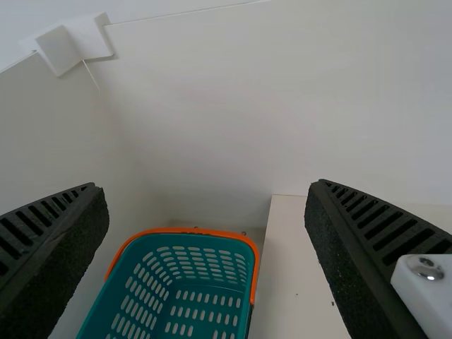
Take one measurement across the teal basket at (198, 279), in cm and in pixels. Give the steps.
Actual size ≈ 27.5 cm
Opposite edges: (104, 283), (255, 283)
Size in pixels = 255 - 104 = 151 px
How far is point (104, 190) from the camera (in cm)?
58.9
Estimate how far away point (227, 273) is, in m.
0.63
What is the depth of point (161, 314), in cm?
61.8
